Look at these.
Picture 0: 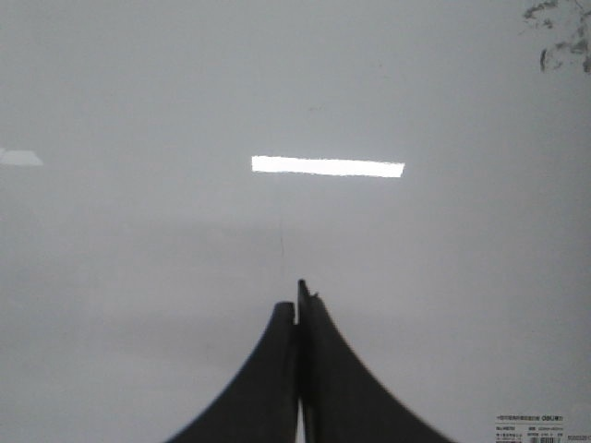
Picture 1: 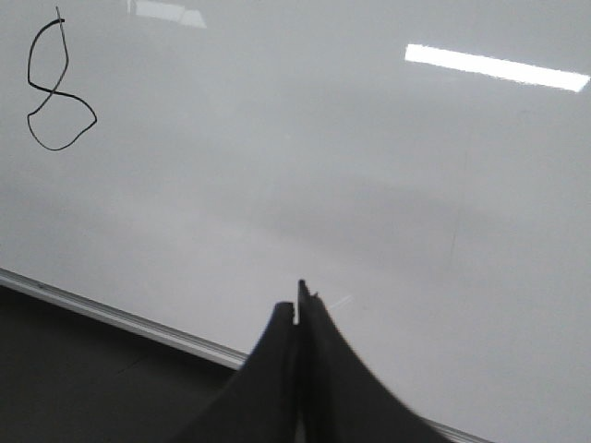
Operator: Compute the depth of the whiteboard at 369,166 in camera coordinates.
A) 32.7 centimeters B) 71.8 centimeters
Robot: A)
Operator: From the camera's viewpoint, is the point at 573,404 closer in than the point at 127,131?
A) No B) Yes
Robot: B)
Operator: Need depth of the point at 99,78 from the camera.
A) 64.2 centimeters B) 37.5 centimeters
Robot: B)
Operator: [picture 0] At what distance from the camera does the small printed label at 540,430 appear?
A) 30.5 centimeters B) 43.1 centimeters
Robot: A)
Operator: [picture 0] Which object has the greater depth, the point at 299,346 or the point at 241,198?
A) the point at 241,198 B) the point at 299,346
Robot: A)
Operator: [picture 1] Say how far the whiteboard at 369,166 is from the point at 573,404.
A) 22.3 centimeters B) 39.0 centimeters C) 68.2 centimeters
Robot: A)
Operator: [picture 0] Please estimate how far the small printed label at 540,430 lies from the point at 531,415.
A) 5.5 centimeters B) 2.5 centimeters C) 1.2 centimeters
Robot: C)
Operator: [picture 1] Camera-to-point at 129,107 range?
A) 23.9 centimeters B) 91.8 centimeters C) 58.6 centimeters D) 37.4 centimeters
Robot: D)
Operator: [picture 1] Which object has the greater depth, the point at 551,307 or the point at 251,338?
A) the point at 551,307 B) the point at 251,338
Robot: B)
